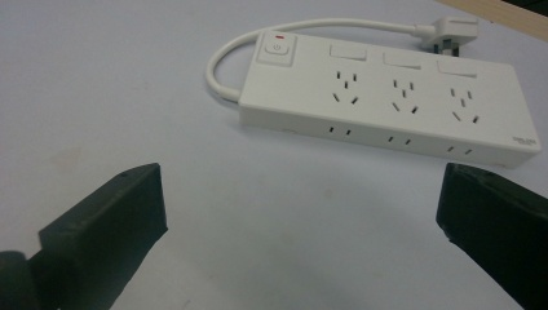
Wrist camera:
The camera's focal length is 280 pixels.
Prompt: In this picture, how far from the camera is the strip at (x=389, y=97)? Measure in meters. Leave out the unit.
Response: 0.209

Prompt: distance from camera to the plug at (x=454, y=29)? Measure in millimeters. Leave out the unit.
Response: 239

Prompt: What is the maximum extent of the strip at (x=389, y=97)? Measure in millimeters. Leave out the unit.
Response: 248

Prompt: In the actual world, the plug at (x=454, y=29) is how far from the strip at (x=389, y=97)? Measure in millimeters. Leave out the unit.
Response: 99

